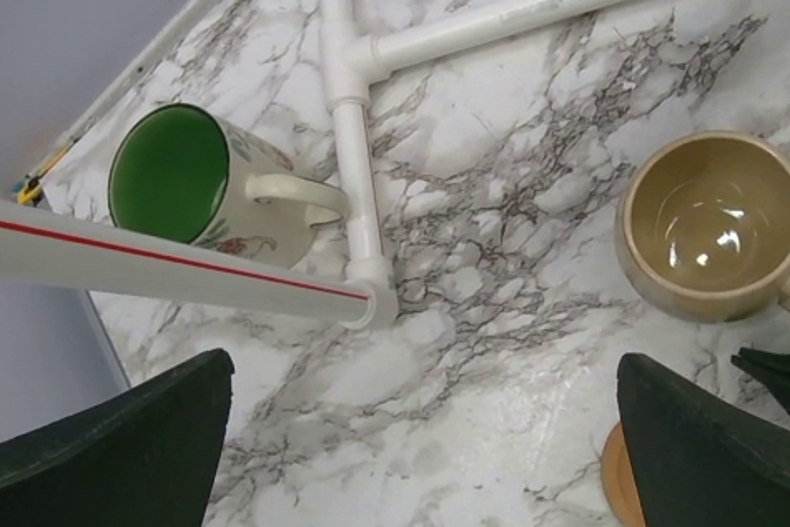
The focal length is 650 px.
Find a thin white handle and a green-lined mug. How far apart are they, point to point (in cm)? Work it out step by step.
Thin white handle: pixel (326, 205), depth ≈ 42.6 cm
Green-lined mug: pixel (193, 180), depth ≈ 46.1 cm
Offset in the image plane ≈ 10.4 cm
Depth offset = 46.1 − 42.6 = 3.5 cm
Straight-line distance = √(offset in the image plane² + depth offset²) = √(10.4² + 3.5²) = 11.0 cm
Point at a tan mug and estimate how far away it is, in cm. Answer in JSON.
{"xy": [715, 216], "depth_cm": 37.9}
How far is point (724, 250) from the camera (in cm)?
38.1
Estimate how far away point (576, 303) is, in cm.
43.3
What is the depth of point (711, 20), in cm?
42.4
